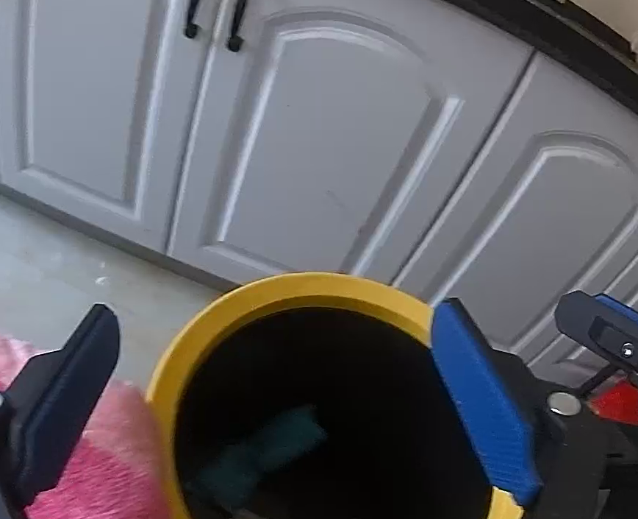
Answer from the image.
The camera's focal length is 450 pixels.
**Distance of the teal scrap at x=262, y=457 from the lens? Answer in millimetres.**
Approx. 441mm

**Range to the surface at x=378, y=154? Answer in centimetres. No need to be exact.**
Approx. 62cm

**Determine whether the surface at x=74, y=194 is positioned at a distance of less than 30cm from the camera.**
Nope

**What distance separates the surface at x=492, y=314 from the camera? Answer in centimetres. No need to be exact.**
Approx. 82cm

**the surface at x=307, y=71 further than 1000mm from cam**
Nope

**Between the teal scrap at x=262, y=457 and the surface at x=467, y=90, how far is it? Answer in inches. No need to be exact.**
Approx. 20in

